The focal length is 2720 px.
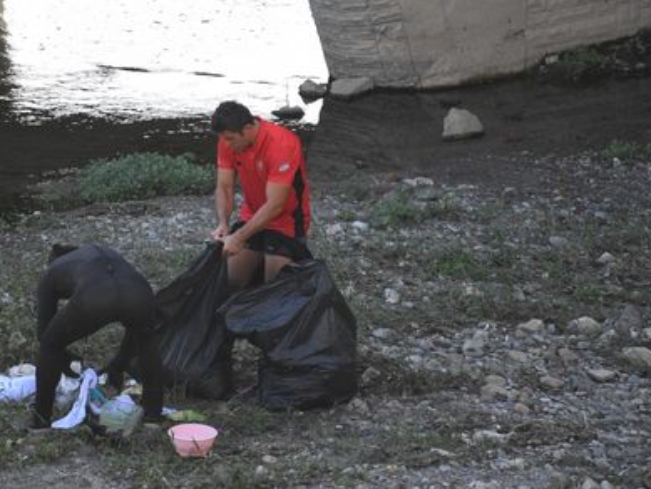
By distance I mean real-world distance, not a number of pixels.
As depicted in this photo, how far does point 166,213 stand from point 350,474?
8804 millimetres

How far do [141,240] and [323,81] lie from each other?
1126 cm

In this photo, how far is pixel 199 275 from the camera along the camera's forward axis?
14.1 metres

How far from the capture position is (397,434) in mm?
13399

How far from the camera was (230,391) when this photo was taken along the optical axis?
14328mm

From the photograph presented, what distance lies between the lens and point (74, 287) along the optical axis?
41.8ft

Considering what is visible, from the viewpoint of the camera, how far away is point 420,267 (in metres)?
18.5

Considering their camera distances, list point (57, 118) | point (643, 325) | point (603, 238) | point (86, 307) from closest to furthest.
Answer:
point (86, 307), point (643, 325), point (603, 238), point (57, 118)

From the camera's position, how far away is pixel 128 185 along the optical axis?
73.7 feet

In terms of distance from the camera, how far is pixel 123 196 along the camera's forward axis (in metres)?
22.3

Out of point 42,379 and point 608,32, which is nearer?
point 42,379

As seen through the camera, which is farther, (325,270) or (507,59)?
(507,59)

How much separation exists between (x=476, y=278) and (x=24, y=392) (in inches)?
184

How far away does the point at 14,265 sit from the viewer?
1862 centimetres

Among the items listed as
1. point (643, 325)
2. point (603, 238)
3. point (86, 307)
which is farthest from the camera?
point (603, 238)

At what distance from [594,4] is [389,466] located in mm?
18261

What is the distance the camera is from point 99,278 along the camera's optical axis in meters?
12.7

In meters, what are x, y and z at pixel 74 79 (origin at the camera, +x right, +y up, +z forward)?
(-2.75, 1.81, 29.67)

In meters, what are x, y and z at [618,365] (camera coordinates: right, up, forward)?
(1.65, -0.68, 15.38)

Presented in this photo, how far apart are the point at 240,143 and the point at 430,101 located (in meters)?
15.3

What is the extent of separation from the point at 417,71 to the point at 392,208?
29.7 ft

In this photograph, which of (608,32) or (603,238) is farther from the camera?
(608,32)

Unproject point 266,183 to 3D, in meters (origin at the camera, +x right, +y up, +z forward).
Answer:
(-0.31, 0.32, 14.17)
